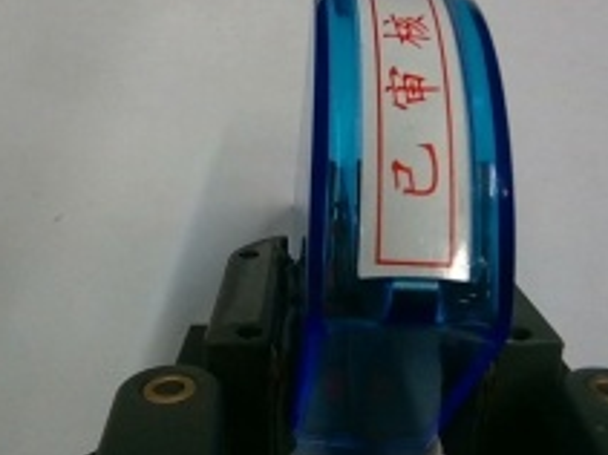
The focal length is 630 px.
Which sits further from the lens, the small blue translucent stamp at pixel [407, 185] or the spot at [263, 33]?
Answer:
the spot at [263, 33]
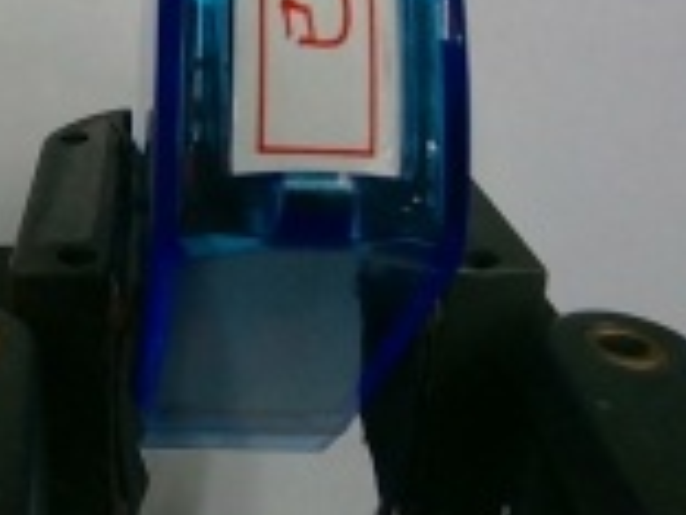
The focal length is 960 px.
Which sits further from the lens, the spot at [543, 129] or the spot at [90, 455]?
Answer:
the spot at [543, 129]
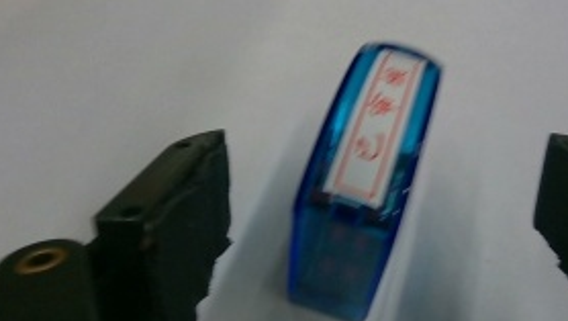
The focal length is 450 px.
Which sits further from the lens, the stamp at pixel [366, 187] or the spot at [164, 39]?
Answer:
the spot at [164, 39]
